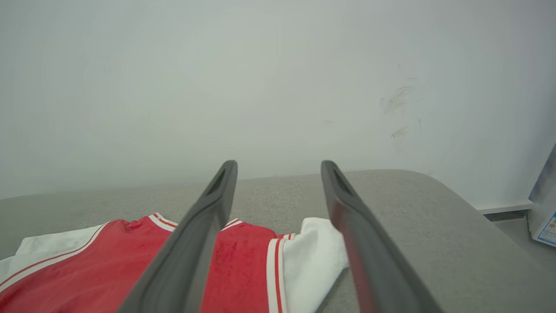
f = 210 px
Relative to the camera, the surface at [208, 32] sits at a depth of 19 inches.
Between the surface at [499, 104] and the surface at [136, 217], the one more in the foreground is the surface at [136, 217].
Between the surface at [398, 158] and the surface at [93, 194], the greater distance from the camera belongs to the surface at [398, 158].
Looking through the camera, the surface at [256, 268] is about 9 inches away.
